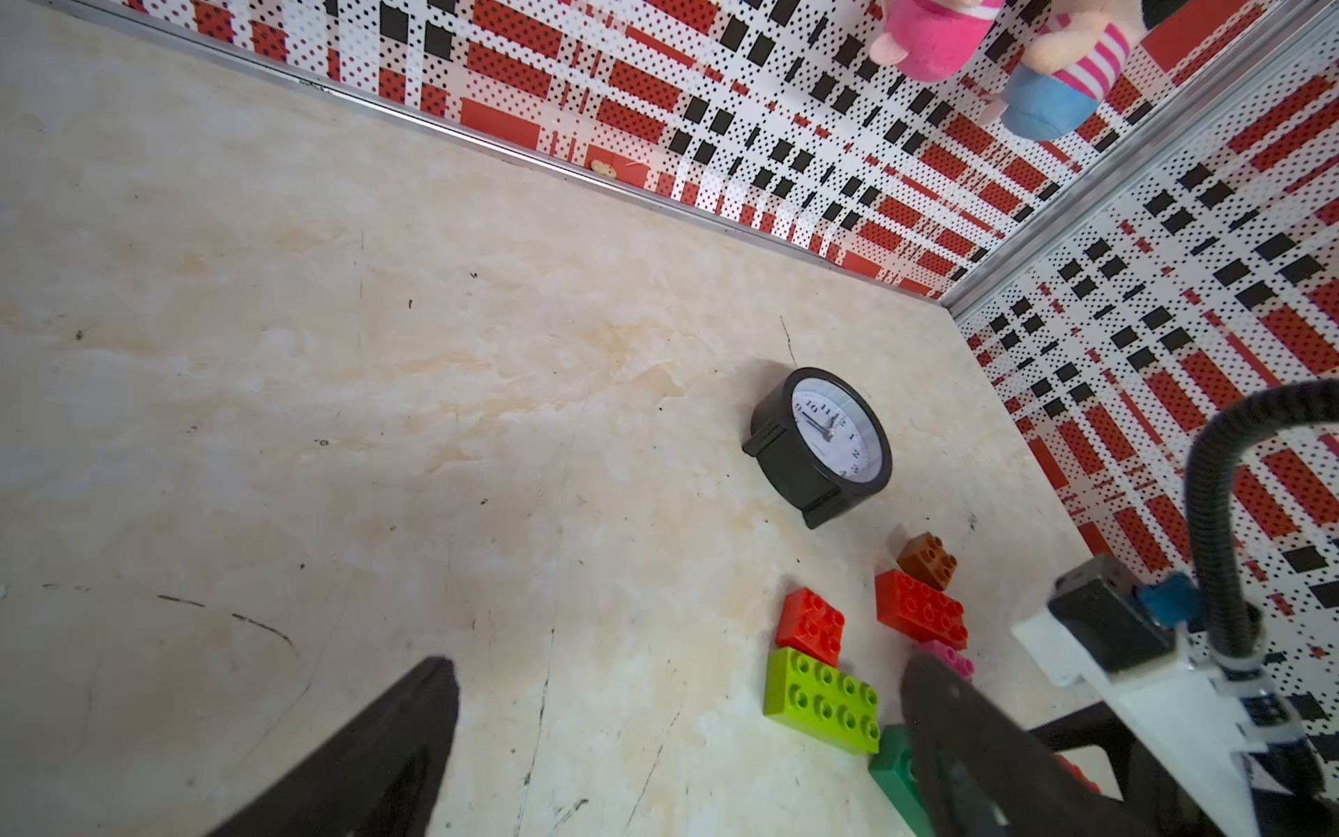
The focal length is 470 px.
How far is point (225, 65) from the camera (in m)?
0.31
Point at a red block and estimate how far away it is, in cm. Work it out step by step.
Position in the image: (811, 626)
Edges: (782, 613), (841, 635)
Apparent size = sqrt((841 - 782)**2 + (635 - 613)**2) = 63 px
Physical size ~ 3.7 cm
Depth = focal length * physical size / apparent size = 470 * 3.7 / 63 = 27.6 cm
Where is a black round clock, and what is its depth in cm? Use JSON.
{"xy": [816, 443], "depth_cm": 35.5}
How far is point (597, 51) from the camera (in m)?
0.41
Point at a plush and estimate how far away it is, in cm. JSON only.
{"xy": [932, 36], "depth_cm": 33.7}
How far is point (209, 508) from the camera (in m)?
0.19
